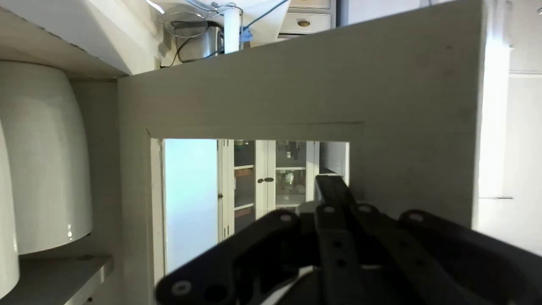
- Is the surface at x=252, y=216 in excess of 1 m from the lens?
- Yes
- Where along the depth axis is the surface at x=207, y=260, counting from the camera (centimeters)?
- About 9.5 cm
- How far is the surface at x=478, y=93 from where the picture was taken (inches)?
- About 5.0 in
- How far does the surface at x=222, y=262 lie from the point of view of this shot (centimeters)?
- About 9.4 cm
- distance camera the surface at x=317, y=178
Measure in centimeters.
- About 16.6 cm
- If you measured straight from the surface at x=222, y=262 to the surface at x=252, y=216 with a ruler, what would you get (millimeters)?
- About 2045 mm
